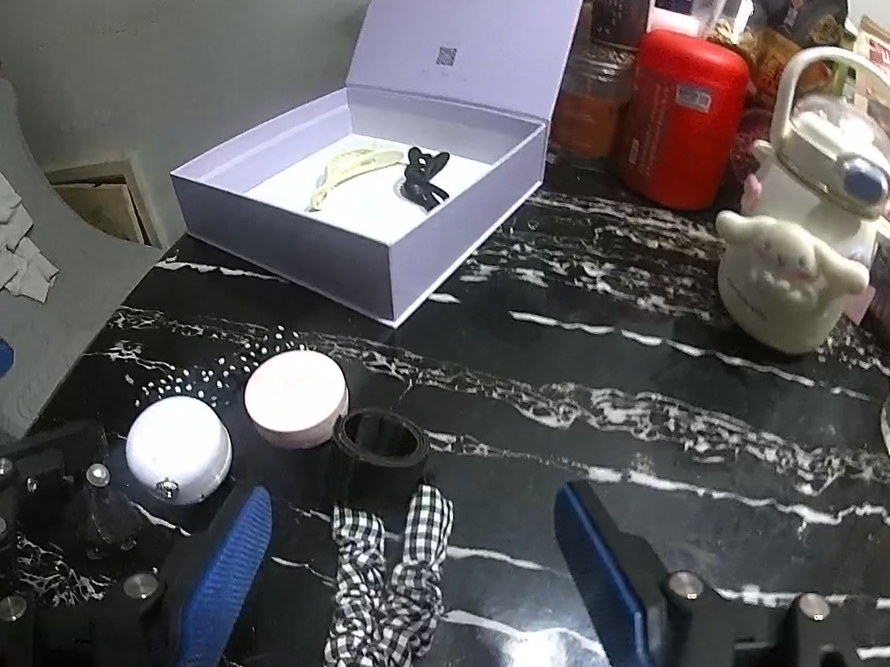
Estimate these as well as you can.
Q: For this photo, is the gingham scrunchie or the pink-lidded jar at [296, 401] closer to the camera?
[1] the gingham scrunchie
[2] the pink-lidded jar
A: 1
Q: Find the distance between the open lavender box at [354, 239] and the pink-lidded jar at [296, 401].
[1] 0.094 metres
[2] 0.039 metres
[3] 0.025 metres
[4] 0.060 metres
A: 1
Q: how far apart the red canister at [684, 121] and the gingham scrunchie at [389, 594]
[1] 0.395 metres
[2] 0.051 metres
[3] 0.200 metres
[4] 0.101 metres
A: 1
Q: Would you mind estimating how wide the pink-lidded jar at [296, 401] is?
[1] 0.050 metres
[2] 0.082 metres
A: 1
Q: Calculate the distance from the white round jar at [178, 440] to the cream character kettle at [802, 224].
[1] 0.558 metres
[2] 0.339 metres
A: 2
